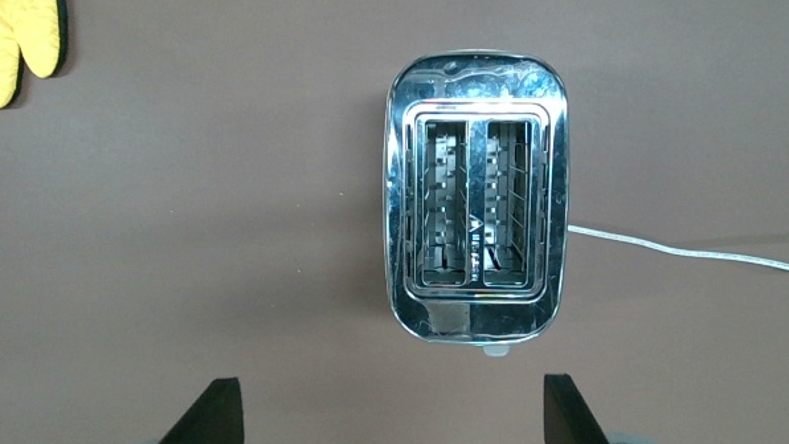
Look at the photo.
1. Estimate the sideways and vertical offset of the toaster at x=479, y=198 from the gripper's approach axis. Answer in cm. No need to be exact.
right 6 centimeters and up 3 centimeters
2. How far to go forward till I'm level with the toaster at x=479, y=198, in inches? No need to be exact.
10 inches
